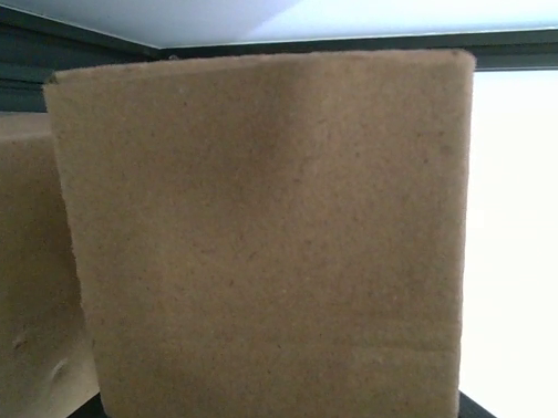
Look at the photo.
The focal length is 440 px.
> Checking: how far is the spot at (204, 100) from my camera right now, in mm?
approx. 55 mm
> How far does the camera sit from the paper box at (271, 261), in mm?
approx. 59 mm
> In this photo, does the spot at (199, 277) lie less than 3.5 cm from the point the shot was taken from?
no
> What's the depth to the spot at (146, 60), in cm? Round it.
approx. 46 cm
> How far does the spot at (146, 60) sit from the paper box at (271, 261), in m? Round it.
approx. 0.46 m
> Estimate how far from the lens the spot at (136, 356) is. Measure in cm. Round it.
approx. 6 cm
